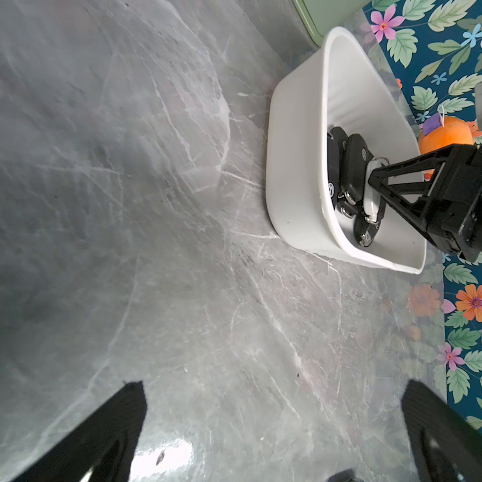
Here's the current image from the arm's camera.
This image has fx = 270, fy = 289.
How far the fingers are from the white storage box at (325, 104), in centimeters? Roughly is fine. 16 cm
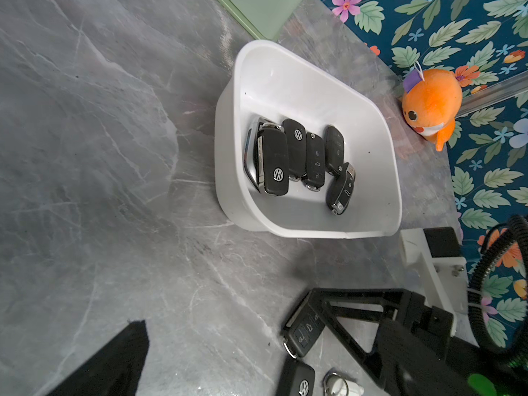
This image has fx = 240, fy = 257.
How far the fingers are from the white shallow plastic storage box at (278, 87), in centimeters? Roughly is fine. 23 cm
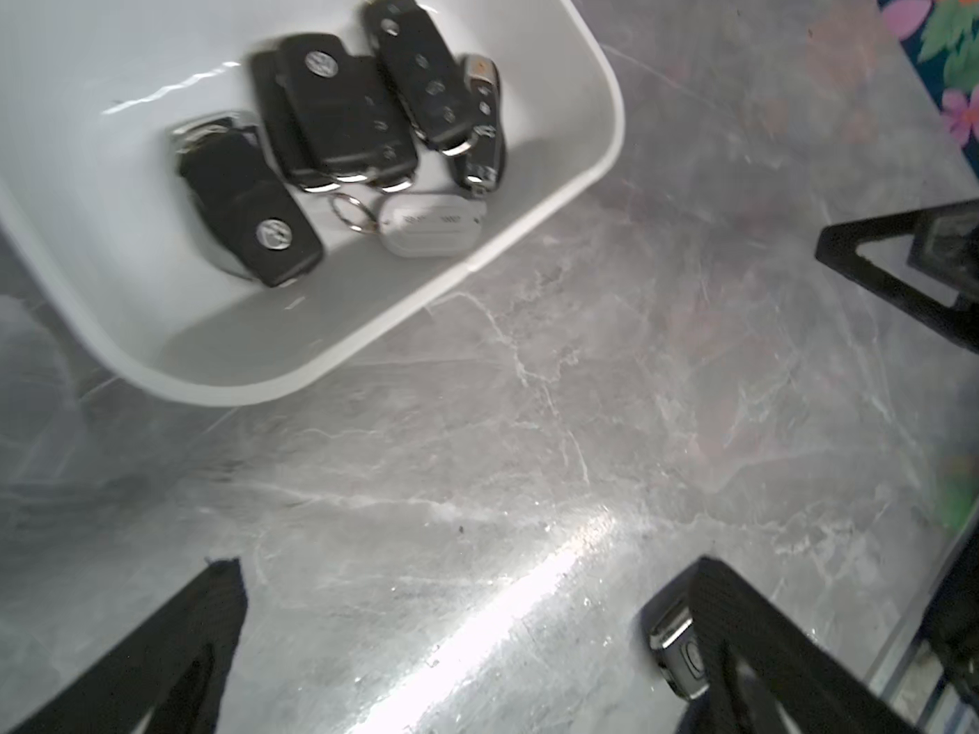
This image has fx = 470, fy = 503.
How far the fingers are from the glossy fob at (352, 123), in centimeters? Roughly is fine. 19 cm
